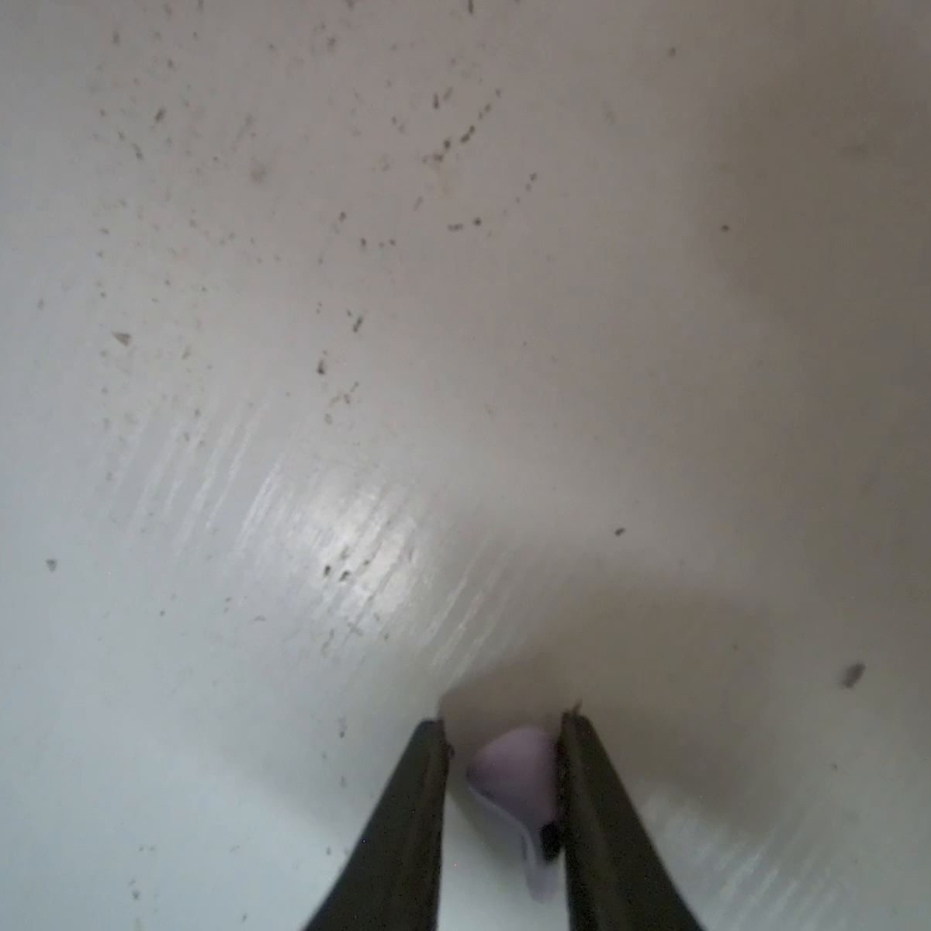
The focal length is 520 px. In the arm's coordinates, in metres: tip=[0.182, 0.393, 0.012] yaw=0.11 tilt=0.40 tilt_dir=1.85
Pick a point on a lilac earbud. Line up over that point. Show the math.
Lilac earbud: at (511, 770)
Where the gripper would land: (496, 749)
Error right in the image ≈ 0.003 m
Error up in the image ≈ -0.002 m
Image right, in the arm's axes = (cos(yaw), sin(yaw)) = (cos(0.11), sin(0.11)) = (0.994, 0.110)
Image up, in the arm's axes = (-sin(yaw), cos(yaw)) = (-0.110, 0.994)
Move = error right × image right + error up × image up = 0.003 × (0.994, 0.110) + (-0.002) × (-0.110, 0.994) = (0.003, -0.002) m
New position = tip + move = (0.182, 0.393) + (0.003, -0.002) = (0.185, 0.391) m
Length of the move = √(0.003² + (-0.002)²) = 0.004 m
Lined up before the move (within 0.02 m)? 0.004 < 0.02, so yes
